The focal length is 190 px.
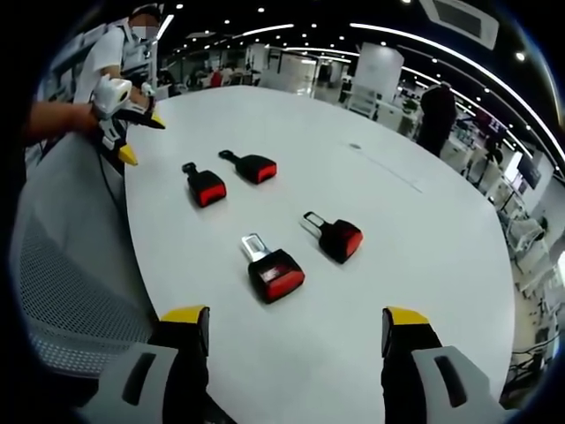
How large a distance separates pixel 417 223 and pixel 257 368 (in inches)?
14.76

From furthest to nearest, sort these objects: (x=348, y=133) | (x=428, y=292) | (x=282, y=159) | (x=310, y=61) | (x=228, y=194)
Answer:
(x=310, y=61) > (x=348, y=133) > (x=282, y=159) > (x=228, y=194) > (x=428, y=292)

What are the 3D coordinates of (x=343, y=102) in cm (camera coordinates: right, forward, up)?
(121.1, 340.1, 253.6)

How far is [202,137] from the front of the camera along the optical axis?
0.471 m

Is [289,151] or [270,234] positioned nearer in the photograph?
[270,234]

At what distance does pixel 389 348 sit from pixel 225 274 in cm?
18.8

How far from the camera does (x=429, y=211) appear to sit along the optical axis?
358 millimetres

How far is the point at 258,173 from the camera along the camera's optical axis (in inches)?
12.44

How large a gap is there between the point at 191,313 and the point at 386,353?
0.112 metres

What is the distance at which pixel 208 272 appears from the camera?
0.206 m

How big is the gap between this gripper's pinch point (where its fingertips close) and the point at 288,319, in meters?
0.072

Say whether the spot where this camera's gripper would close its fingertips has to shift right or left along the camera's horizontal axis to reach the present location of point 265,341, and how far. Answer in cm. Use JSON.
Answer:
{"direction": "left", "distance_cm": 2.8}

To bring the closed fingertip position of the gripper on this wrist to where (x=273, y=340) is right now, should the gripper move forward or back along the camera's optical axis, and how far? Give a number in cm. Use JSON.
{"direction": "forward", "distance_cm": 3.7}

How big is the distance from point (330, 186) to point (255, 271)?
23.6 cm

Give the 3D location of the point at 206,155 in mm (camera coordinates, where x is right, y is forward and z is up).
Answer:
(-193, 393, 148)

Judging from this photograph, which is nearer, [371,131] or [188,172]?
[188,172]

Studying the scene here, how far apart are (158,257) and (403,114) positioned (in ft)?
11.482

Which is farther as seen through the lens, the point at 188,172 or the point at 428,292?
the point at 188,172

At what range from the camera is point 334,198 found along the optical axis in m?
0.334

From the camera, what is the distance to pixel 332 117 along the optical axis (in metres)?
0.778

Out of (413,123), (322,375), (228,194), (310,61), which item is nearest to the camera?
(322,375)

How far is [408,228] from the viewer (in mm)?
306

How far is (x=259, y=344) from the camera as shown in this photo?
6.21 inches

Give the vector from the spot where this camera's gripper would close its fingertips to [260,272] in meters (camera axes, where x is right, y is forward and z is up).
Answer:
(-0.033, 0.063, 0.006)

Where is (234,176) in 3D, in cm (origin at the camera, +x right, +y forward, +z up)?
(-10.4, 34.6, 8.3)

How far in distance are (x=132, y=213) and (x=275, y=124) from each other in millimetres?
522

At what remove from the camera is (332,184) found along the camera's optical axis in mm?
366
